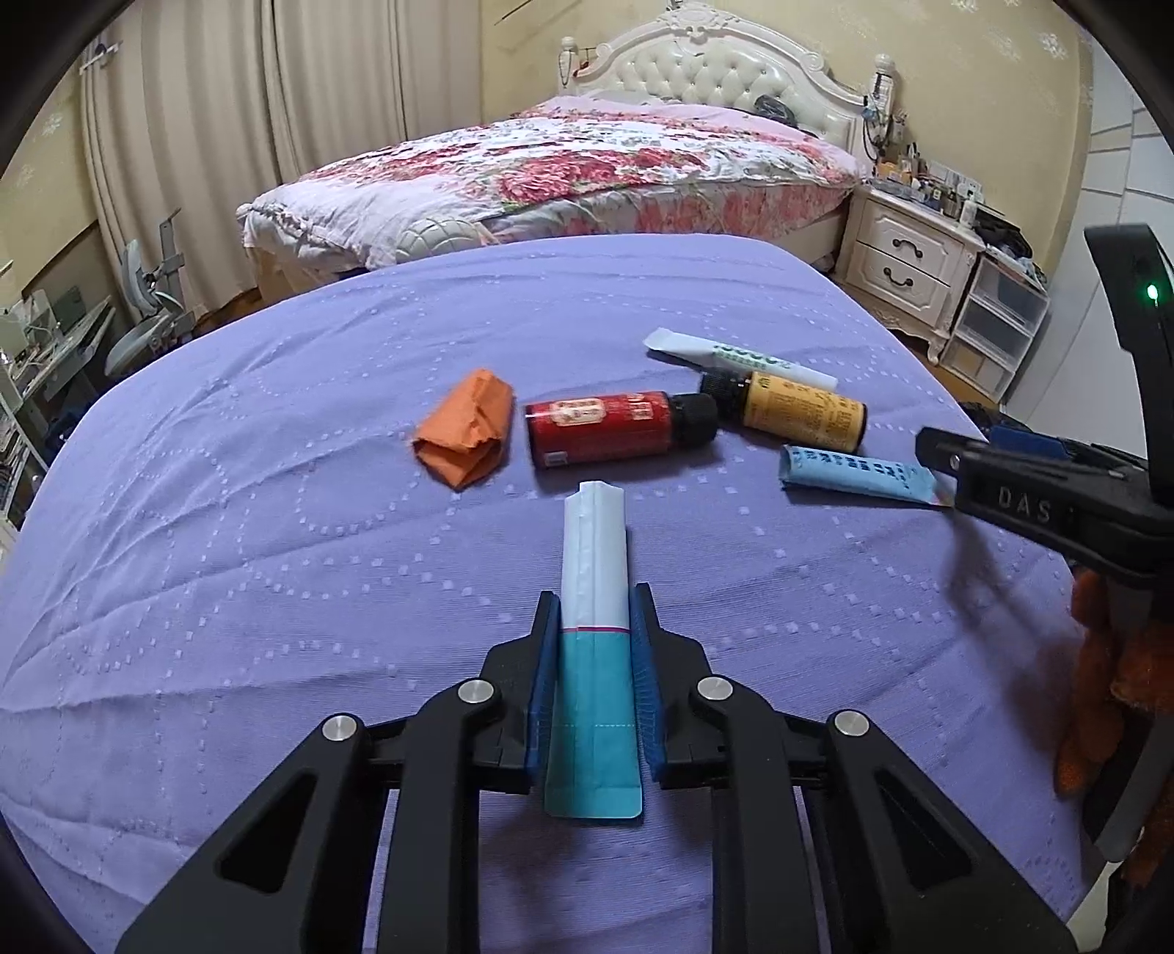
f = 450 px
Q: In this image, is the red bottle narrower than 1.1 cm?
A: No
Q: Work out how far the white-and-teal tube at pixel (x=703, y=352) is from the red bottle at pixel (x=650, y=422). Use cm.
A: 6.9 cm
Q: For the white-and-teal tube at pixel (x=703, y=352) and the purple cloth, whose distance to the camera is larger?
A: The white-and-teal tube
